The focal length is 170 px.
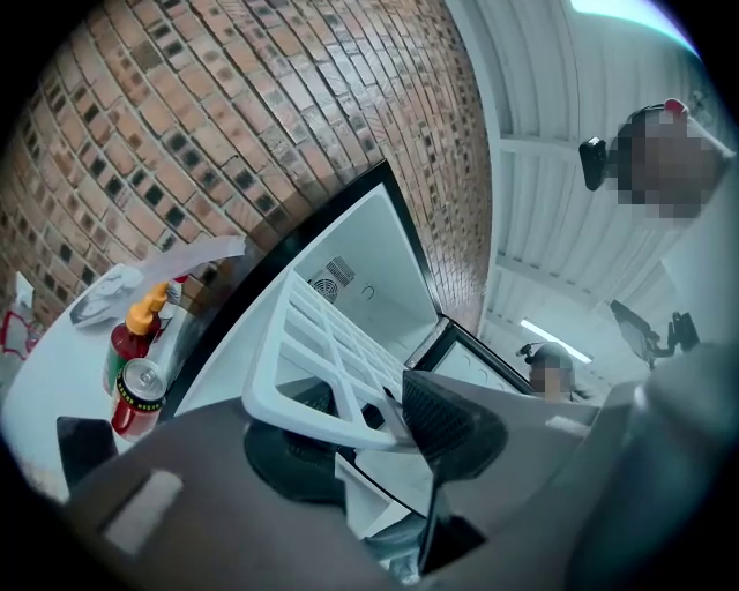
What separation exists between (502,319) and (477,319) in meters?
1.047

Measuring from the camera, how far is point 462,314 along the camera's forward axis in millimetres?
1897

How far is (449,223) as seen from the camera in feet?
3.023

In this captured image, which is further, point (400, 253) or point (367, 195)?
point (400, 253)

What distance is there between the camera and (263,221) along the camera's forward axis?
38.2 centimetres

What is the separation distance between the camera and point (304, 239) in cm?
16.6

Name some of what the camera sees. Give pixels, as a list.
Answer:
- can (139, 395)
- shelf (328, 341)
- sauce bottle (128, 336)

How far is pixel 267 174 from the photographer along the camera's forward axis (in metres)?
0.352

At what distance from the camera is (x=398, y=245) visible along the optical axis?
0.269 meters

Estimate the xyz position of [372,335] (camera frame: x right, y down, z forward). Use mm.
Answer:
(4, 128, 508)

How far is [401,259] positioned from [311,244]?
17.2cm

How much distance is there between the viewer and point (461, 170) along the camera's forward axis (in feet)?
2.562

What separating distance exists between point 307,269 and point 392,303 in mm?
272

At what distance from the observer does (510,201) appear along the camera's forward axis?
141.9 cm

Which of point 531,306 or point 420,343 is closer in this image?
point 420,343

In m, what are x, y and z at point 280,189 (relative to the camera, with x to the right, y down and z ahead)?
(-0.238, -0.268, 0.388)

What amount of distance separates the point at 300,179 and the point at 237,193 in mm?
169

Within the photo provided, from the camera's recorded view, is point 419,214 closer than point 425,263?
No
